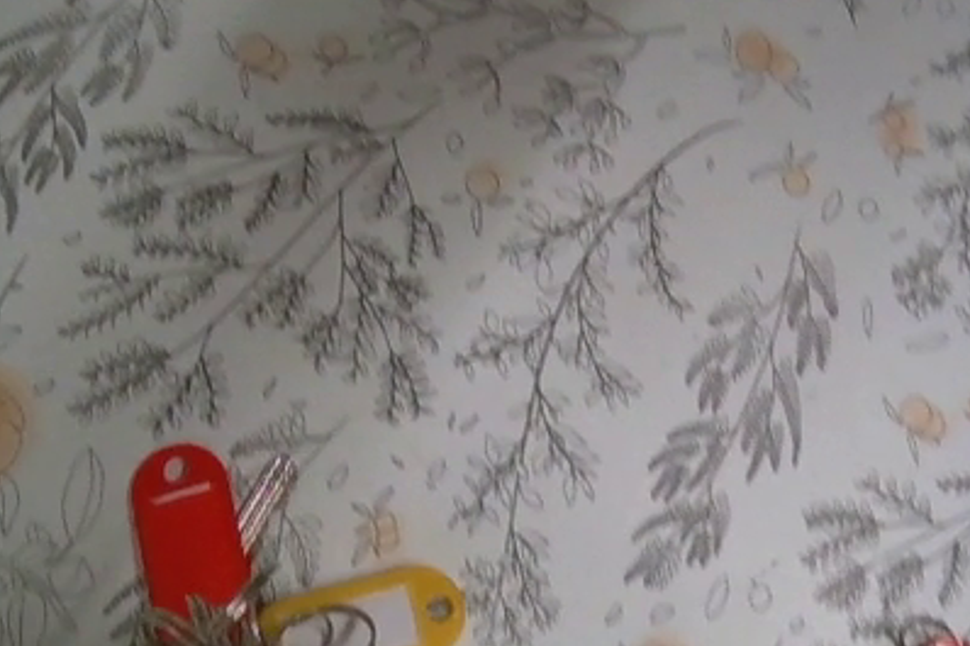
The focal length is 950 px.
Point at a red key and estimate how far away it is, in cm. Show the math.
Pixel: (184, 498)
Opposite edges: (166, 447), (204, 601)
Size in the image = sqrt((204 - 166)**2 + (601 - 447)**2) = 159 px
Physical size ~ 3.7 cm
Depth = focal length * physical size / size in the image = 950 * 3.7 / 159 = 22.1 cm
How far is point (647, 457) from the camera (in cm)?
24.2
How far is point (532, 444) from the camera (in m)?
0.24
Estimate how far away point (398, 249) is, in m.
0.24
